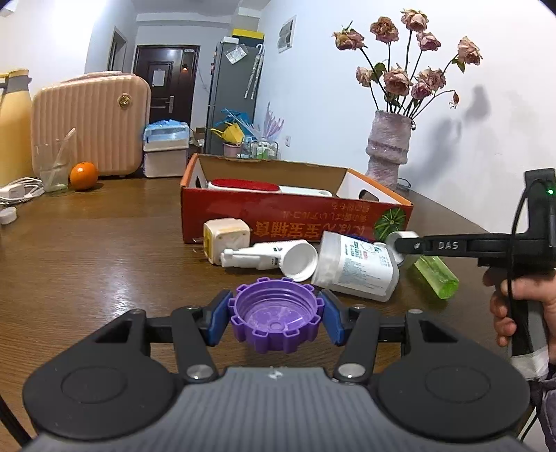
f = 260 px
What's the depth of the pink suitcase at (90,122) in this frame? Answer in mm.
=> 414 mm.
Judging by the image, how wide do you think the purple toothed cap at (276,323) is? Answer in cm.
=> 4.4 cm.
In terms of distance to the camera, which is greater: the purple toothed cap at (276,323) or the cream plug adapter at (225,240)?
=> The cream plug adapter.
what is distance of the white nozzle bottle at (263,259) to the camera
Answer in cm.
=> 26.0 cm.
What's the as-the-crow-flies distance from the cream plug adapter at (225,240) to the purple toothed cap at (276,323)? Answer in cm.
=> 14.5 cm.
